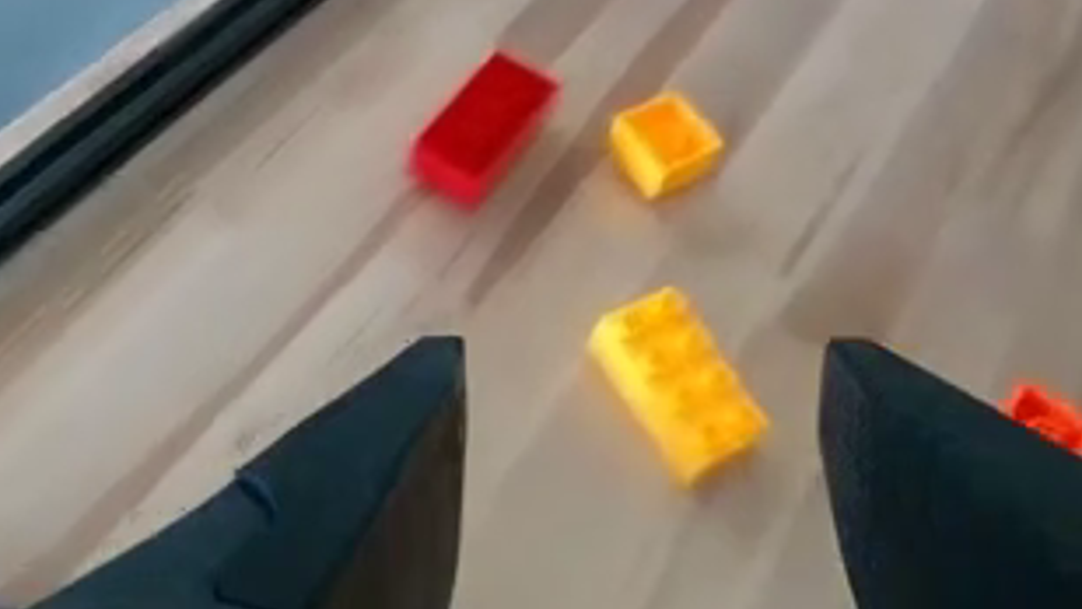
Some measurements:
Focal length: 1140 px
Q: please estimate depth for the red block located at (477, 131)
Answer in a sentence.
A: Relative to the camera, the red block located at (477, 131) sits at a depth of 44.3 centimetres.
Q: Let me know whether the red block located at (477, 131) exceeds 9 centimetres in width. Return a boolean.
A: False
